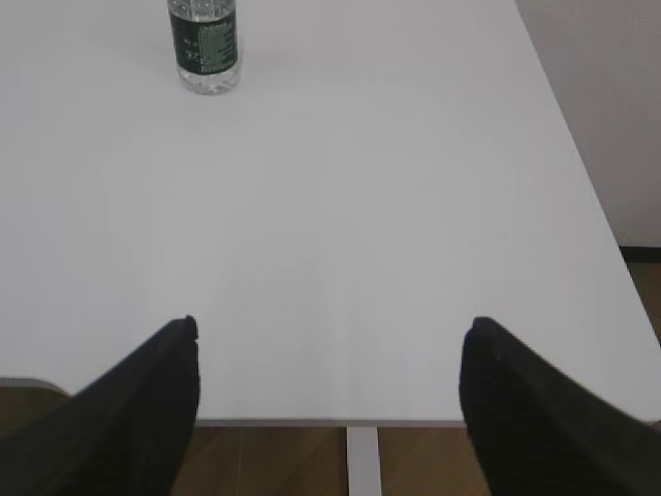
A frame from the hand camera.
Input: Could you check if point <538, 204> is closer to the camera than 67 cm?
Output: yes
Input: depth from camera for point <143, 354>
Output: roughly 9.7 cm
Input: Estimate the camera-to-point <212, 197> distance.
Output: roughly 41.8 cm
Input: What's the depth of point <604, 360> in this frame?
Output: roughly 36.8 cm
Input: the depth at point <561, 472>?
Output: roughly 7.7 cm
